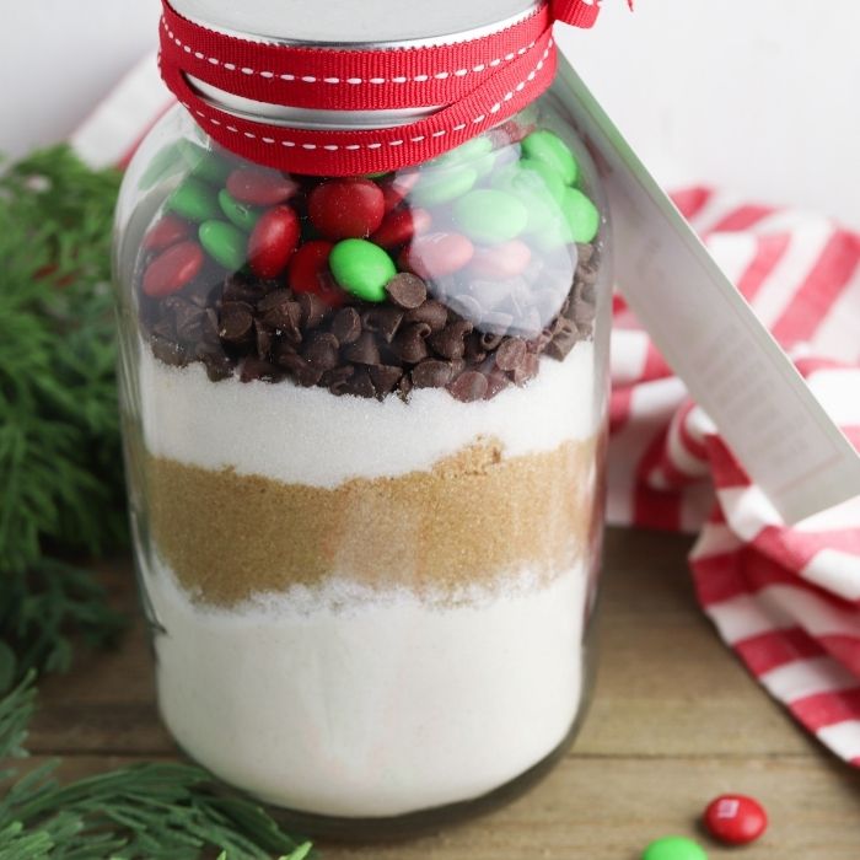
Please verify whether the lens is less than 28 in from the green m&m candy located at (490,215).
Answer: Yep
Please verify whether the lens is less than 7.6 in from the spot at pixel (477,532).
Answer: Nope
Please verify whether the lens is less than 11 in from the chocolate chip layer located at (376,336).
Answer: Nope
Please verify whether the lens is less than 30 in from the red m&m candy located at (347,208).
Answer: Yep
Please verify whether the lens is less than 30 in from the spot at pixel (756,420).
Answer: Yep
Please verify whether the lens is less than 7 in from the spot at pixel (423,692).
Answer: Nope
